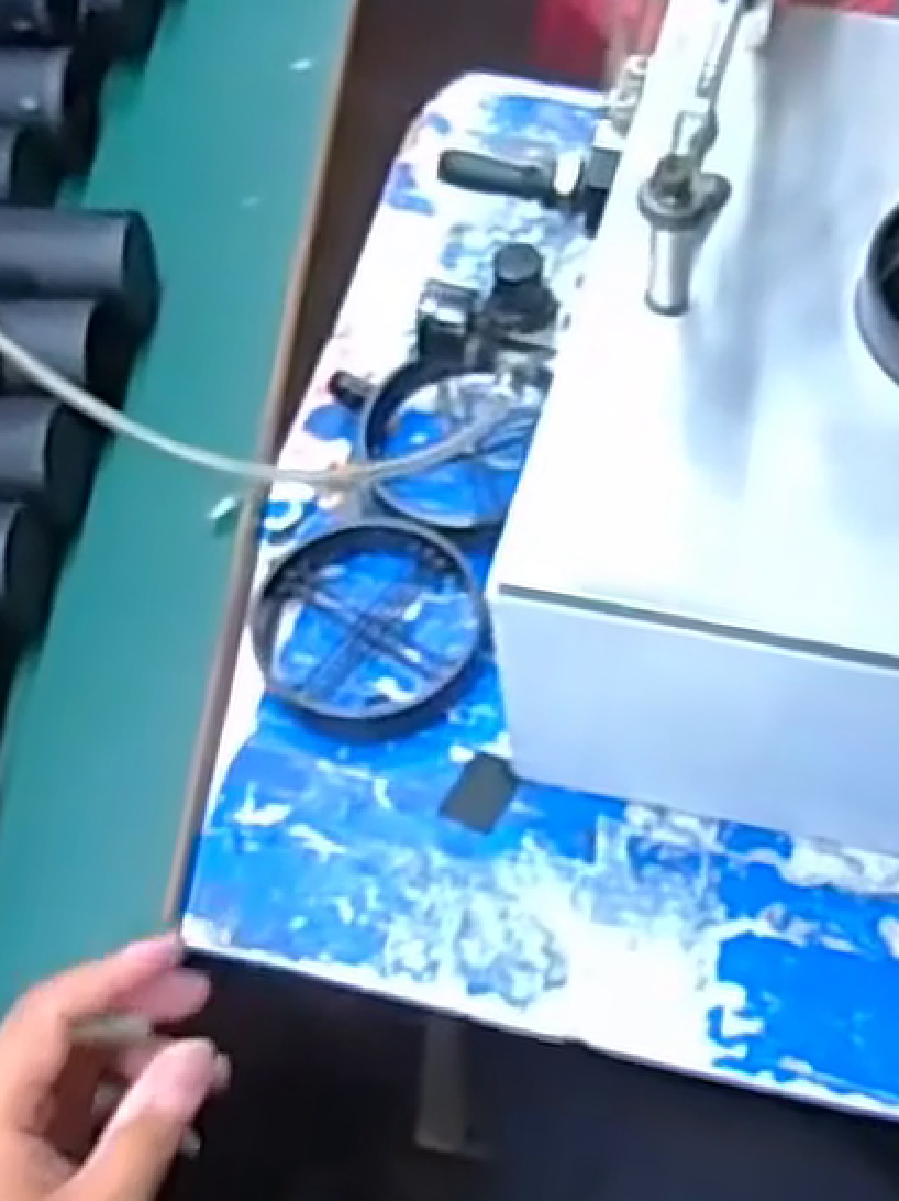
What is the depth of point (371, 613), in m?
0.676
